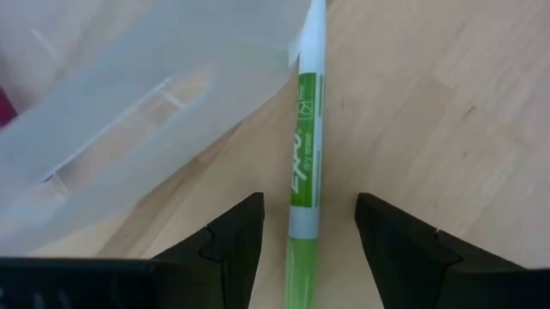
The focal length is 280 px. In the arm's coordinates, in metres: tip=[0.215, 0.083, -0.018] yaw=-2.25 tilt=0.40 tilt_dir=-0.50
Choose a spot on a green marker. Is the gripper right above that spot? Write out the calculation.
Green marker: at (305, 172)
Going straight down, the gripper lands at: (303, 205)
Gap right in the picture ≈ 0.001 m
Gap up in the picture ≈ 0.013 m
Picture right, in the arm's axes = (cos(yaw), sin(yaw)) = (cos(-2.25), sin(-2.25)) = (-0.628, -0.778)
Picture up, in the arm's axes = (-sin(yaw), cos(yaw)) = (0.778, -0.628)
Move = gap right × picture right + gap up × picture up = 0.001 × (-0.628, -0.778) + 0.013 × (0.778, -0.628) = (0.009, -0.009) m
New position = tip + move = (0.215, 0.083) + (0.009, -0.009) = (0.224, 0.074) m
Length of the move = √(0.009² + (-0.009)²) = 0.013 m
Lined up (within 0.02 m)? 0.013 < 0.02, so yes
